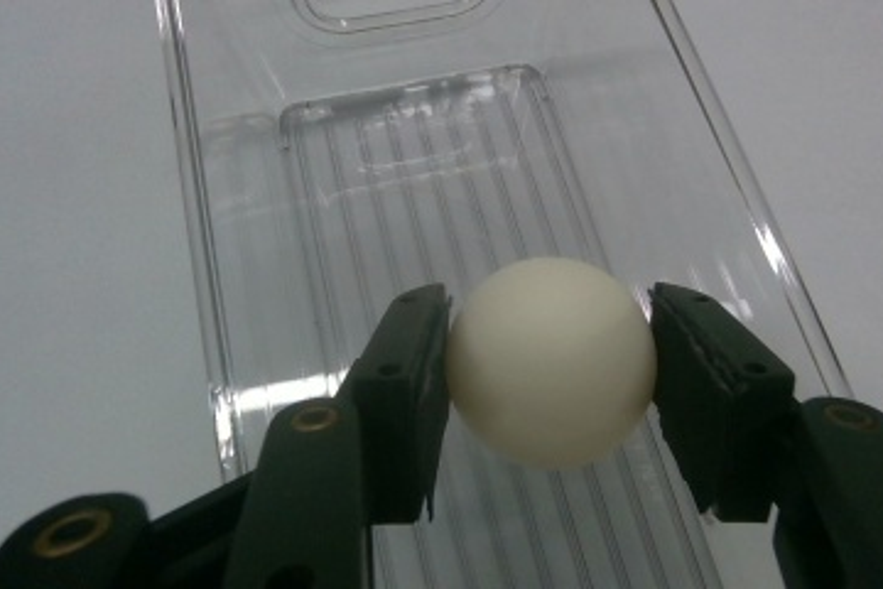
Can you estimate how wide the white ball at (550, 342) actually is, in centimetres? 3.5 cm
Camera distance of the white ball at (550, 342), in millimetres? 86 mm
